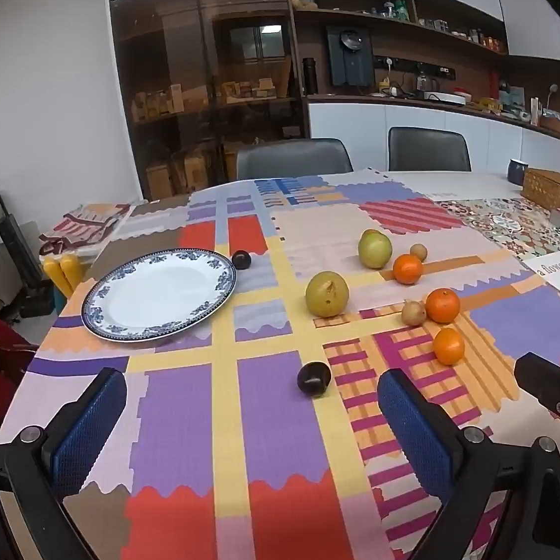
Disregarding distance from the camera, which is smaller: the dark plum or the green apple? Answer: the dark plum
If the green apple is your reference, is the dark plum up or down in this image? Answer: down
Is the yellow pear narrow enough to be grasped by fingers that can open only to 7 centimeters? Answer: yes
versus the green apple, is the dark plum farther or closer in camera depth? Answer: closer
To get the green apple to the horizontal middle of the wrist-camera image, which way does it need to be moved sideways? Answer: left
